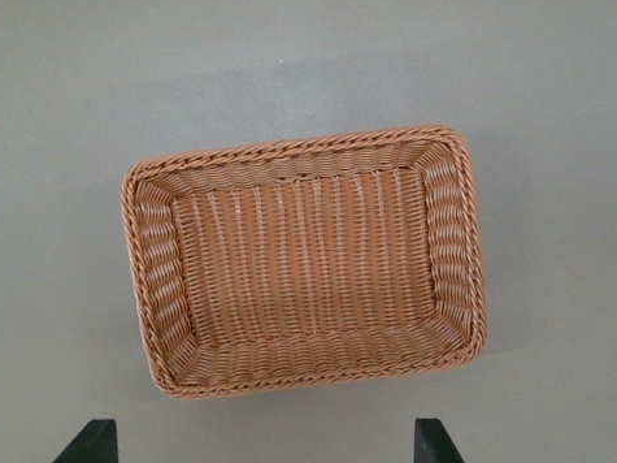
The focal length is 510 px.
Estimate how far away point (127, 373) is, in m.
0.574
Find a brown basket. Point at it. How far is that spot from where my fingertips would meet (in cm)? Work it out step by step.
Where the fingertips would meet: at (267, 430), depth ≈ 16.4 cm
Brown basket: at (311, 260), depth ≈ 54.7 cm
Ahead = object depth − fingertip depth = 54.7 − 16.4 = 38.3 cm
Right of the fingertips ≈ 2.3 cm
Down from the fingertips ≈ -3.9 cm
Distance = √(ahead² + right² + down²) = √(38.3² + 2.3² + (-3.9)²) = 38.6 cm
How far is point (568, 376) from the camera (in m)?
0.580
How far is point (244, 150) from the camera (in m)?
0.474
